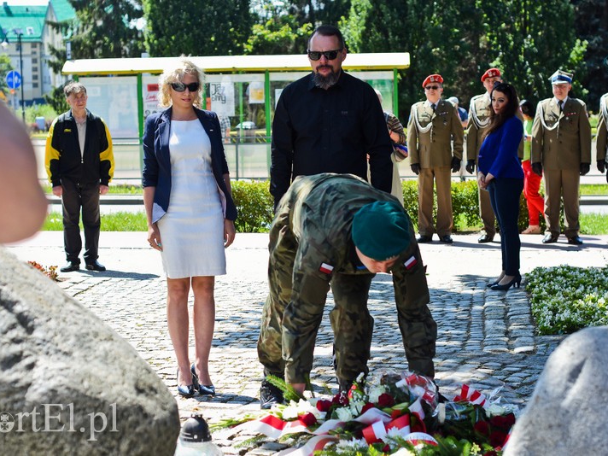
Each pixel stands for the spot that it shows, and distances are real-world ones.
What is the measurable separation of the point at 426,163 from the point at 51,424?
1134 cm

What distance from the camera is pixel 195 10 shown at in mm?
48409

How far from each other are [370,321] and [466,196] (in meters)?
10.3

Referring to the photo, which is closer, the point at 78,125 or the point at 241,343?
the point at 241,343

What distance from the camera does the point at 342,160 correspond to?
6.34 m

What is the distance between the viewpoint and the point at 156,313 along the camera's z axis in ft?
28.7

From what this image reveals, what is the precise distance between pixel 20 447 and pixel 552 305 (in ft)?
20.1

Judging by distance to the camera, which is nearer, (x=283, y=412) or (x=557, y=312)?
(x=283, y=412)

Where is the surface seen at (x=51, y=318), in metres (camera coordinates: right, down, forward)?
(-0.73, 0.26, 2.76)

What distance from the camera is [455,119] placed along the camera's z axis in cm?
1357

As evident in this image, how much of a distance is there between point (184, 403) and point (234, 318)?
280cm

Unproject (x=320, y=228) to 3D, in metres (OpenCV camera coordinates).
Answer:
(0.08, 0.00, 4.57)

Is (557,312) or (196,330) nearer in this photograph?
(196,330)

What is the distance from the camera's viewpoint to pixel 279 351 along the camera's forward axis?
18.2ft

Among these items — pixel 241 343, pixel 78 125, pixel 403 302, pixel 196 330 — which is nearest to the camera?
pixel 403 302

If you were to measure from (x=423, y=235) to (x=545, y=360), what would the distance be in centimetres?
718

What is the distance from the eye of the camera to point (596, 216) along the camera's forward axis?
16.2 metres

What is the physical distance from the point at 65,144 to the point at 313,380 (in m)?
5.73

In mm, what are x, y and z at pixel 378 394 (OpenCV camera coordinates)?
(374, 835, 4802)

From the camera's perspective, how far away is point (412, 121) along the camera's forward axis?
1377cm

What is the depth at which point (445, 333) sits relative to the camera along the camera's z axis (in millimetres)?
7685

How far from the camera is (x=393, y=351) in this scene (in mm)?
7000

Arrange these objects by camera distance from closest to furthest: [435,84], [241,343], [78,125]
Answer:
[241,343]
[78,125]
[435,84]
